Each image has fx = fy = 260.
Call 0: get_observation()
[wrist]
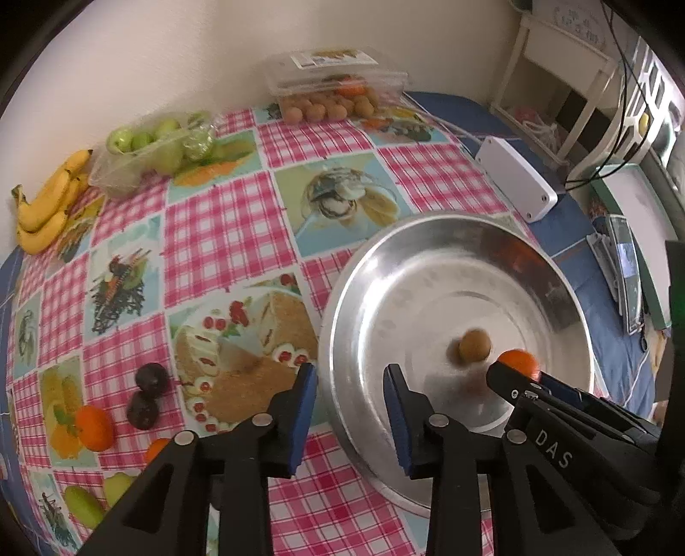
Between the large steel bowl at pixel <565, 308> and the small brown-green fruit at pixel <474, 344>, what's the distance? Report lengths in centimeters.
11.0 centimeters
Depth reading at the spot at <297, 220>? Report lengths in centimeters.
22.1 centimeters
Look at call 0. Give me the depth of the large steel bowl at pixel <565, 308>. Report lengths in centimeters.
17.7 centimeters
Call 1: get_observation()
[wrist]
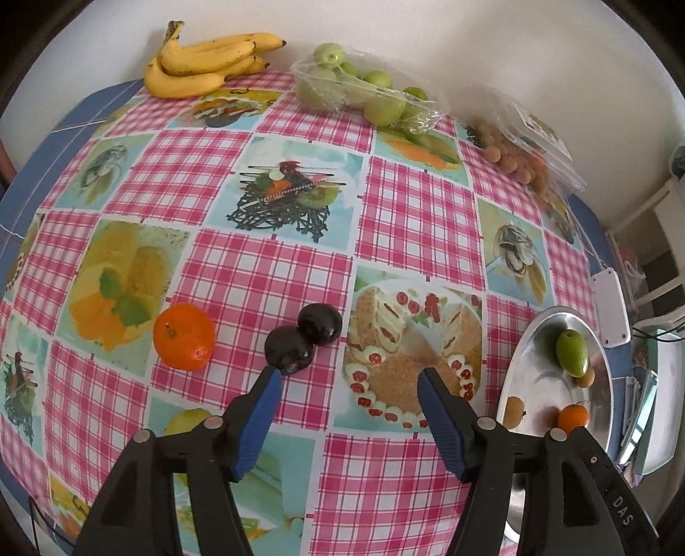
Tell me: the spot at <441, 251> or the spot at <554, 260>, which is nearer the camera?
the spot at <441, 251>
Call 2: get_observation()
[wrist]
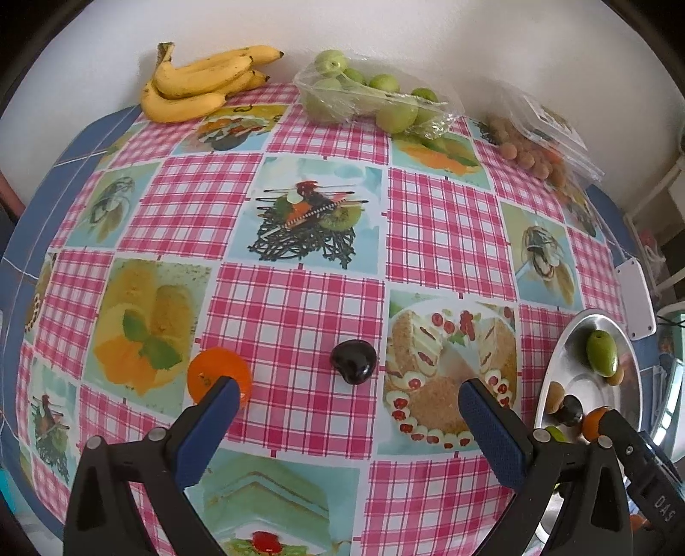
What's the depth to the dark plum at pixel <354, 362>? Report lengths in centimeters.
14.5 centimeters
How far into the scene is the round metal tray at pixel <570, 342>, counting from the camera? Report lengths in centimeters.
17.9 centimeters
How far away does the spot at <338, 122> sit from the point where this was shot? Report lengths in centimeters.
24.0 centimeters
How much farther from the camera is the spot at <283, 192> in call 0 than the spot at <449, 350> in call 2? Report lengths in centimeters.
5.8 centimeters
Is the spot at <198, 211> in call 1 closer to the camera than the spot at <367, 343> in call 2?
no
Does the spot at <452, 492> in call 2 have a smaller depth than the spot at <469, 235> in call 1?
yes
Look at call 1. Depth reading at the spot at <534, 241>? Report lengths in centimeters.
25.5 centimeters
